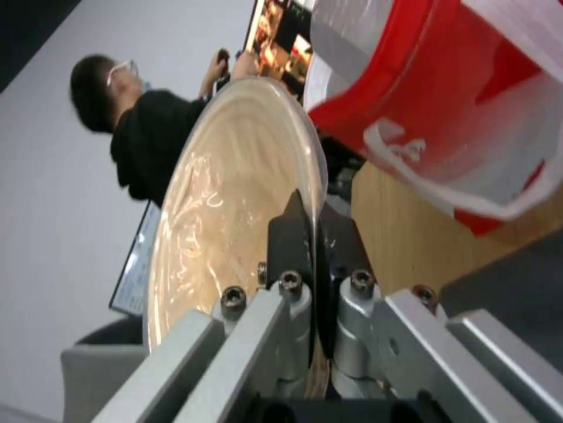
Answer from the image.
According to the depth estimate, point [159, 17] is 3.3 m from the camera.
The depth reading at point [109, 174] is 2.6 m.
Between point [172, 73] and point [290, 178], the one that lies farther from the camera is point [172, 73].
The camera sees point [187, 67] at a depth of 3.0 m.
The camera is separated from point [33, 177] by 2.4 m.
